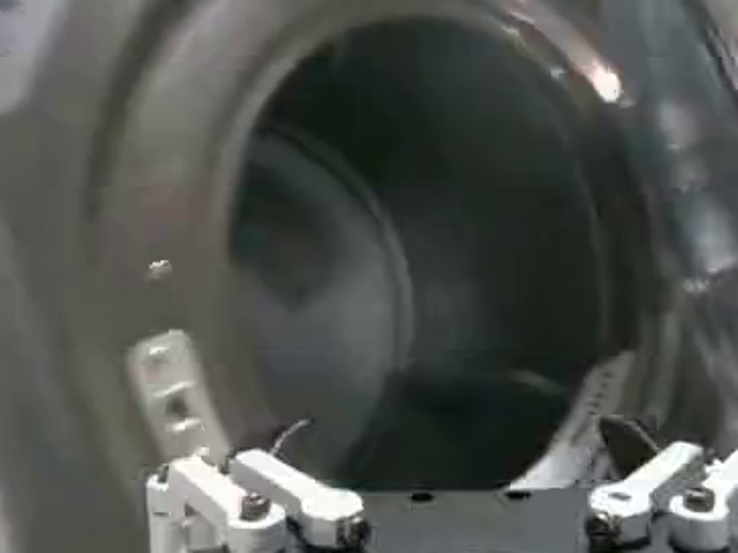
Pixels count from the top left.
Input: Find the distance between the surface at [118, 247] and the camera.
Output: 39.2 cm
Input: Find the distance between the surface at [90, 35] and the camera.
Output: 38.0 cm
Input: Find the distance between the surface at [104, 244] and the camera.
Output: 38.8 cm
Input: Find the distance between the surface at [145, 145] and the camera.
Output: 40.1 cm
Input: Find the distance between the surface at [64, 84] and the camera.
Output: 37.6 cm
Input: Find the distance between the surface at [27, 224] and the camera.
Output: 37.0 cm
Input: Roughly how far is the surface at [90, 35] from the surface at [118, 247] in the actual scene?
Output: 11.6 cm
Input: What depth does the camera see the surface at [13, 232] at?
Output: 36.8 cm
